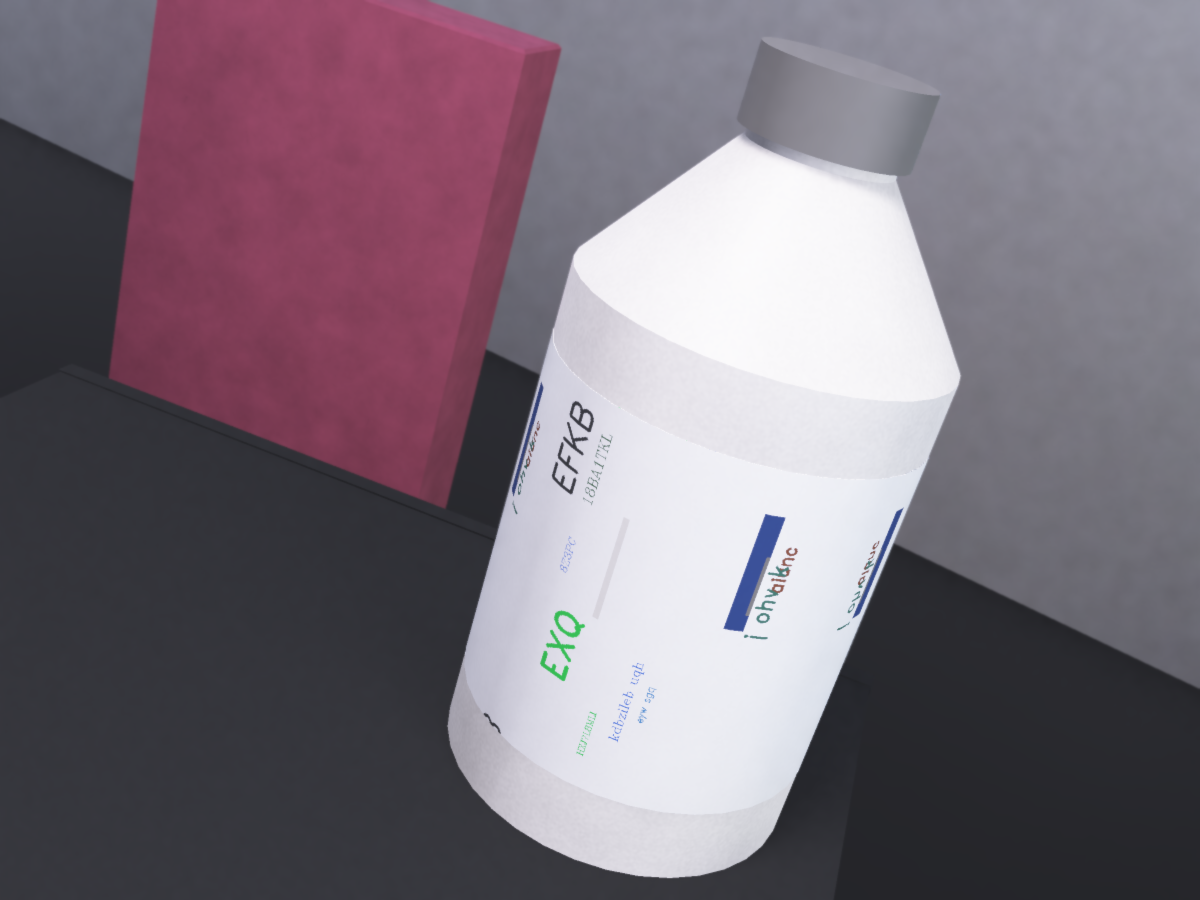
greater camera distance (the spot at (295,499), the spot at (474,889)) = The spot at (295,499)
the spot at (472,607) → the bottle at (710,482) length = 0.11 metres
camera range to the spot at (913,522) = 3.48 metres
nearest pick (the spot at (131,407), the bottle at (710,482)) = The bottle at (710,482)
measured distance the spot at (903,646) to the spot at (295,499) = 2.84 metres
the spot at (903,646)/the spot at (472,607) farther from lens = The spot at (903,646)
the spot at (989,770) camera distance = 2.66 metres
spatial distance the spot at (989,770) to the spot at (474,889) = 2.63 metres
